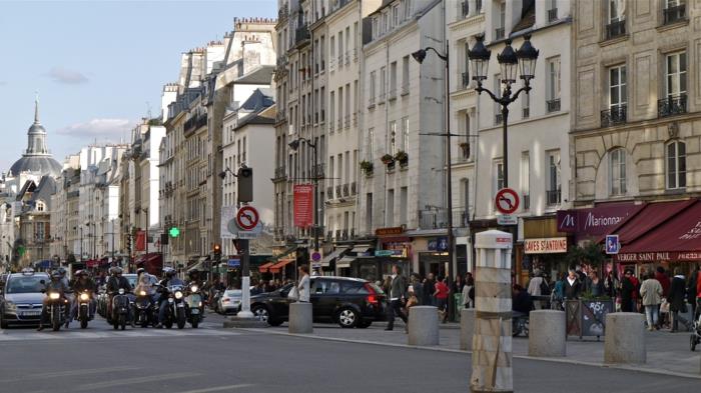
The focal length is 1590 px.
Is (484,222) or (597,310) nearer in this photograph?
(597,310)

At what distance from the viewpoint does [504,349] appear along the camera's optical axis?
1170cm

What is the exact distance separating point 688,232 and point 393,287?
805cm

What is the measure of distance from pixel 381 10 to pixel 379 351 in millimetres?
44090

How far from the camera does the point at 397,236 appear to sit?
63906 millimetres

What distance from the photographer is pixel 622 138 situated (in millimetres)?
45562

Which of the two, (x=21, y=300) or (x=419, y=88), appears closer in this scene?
(x=21, y=300)

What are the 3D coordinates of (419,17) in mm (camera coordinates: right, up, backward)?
(2664, 6961, -61938)

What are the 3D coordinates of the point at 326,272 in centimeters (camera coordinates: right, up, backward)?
(-109, -354, -7419)

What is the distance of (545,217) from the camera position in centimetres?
4909

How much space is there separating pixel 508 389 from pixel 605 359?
1141 centimetres

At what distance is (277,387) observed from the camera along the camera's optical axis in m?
17.7

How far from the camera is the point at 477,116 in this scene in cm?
5575

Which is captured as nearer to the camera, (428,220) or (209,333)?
(209,333)

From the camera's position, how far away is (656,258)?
4159 cm

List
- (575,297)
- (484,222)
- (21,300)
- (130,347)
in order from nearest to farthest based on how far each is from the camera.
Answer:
(130,347)
(575,297)
(21,300)
(484,222)

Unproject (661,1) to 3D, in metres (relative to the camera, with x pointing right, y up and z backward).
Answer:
(8.61, 5.41, -44.19)

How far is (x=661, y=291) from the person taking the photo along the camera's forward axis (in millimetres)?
36594

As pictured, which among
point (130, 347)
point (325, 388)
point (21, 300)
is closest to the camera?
point (325, 388)

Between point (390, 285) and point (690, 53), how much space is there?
15.1m

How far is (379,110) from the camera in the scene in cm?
6850

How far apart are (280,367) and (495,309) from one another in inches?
388

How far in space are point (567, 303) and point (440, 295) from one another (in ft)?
56.6
